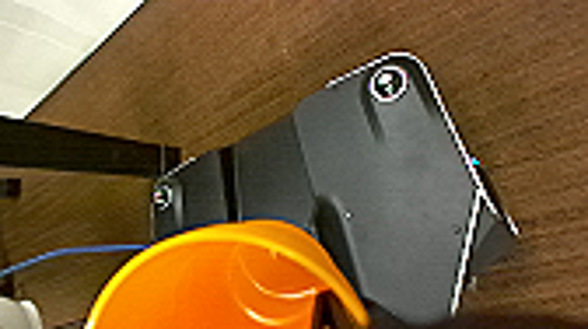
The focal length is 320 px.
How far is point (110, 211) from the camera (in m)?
1.075
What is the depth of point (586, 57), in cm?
55.0
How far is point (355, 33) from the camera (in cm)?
75.2
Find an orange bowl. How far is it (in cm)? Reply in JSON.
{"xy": [229, 274], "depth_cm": 15.4}
